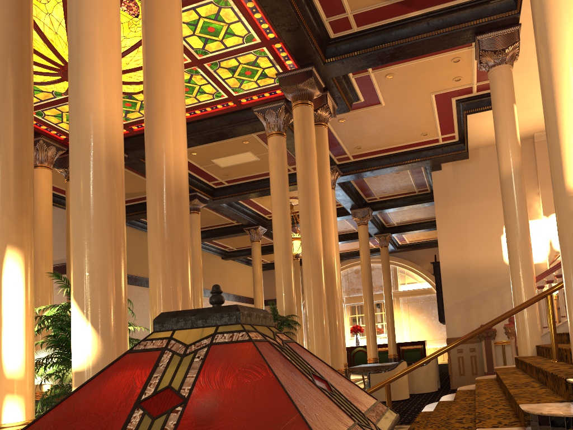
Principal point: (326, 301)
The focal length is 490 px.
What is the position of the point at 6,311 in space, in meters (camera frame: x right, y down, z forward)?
(-2.23, 0.07, 3.41)

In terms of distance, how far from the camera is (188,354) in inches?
16.4

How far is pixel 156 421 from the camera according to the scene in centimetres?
37

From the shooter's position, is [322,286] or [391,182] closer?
[322,286]

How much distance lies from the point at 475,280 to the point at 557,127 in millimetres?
9888

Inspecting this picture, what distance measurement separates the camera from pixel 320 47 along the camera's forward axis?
25.1 feet

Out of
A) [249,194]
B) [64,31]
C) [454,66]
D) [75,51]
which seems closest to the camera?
[75,51]

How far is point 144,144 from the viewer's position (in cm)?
1046

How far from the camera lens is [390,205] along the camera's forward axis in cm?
1652

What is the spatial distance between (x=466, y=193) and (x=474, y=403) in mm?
8560

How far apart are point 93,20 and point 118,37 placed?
0.19m

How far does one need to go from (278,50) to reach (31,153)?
5.37m

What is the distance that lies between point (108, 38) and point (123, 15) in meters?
3.89

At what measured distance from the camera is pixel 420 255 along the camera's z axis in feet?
80.1

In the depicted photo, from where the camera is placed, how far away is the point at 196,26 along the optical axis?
23.7 ft

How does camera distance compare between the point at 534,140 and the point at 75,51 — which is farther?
the point at 534,140

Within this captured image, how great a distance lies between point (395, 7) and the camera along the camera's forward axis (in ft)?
23.6

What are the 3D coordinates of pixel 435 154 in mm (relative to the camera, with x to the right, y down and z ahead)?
(2770, -3739, 12389)

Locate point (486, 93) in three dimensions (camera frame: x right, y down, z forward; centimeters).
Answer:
(323, -422, 989)

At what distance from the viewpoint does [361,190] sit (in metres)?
15.3

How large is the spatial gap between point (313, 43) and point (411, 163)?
18.9 ft

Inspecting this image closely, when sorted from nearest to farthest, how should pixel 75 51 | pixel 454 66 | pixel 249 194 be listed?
1. pixel 75 51
2. pixel 454 66
3. pixel 249 194
